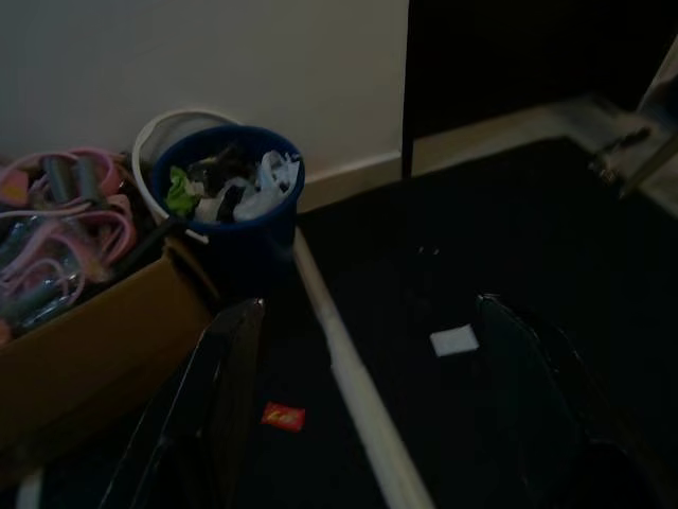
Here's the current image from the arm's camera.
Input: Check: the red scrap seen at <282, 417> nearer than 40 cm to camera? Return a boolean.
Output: false
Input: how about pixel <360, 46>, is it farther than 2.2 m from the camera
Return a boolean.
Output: false
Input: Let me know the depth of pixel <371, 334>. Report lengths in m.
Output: 0.976
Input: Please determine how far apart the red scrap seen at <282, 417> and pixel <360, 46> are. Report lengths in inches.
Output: 32.3
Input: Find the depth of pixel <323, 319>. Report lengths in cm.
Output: 100.7
